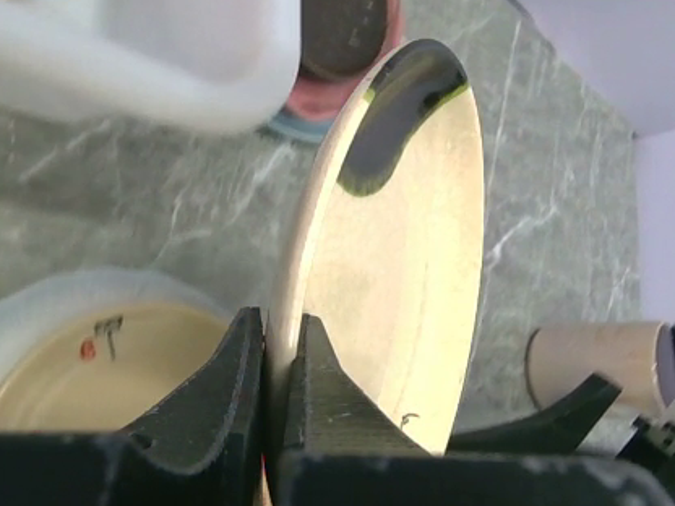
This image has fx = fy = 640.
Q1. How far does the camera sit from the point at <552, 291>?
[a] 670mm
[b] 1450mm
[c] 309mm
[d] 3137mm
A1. [a] 670mm

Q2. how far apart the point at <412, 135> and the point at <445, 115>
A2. 14mm.

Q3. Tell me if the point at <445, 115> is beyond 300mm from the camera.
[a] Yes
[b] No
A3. [b] No

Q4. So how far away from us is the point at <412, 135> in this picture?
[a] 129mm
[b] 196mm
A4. [b] 196mm

